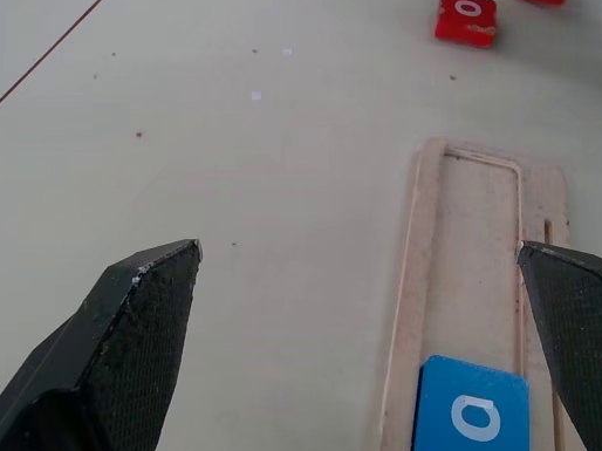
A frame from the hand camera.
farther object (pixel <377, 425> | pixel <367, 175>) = Pixel <367, 175>
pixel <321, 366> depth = 0.14m
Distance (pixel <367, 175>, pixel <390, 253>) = 0.04m
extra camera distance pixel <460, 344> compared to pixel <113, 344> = 0.09m
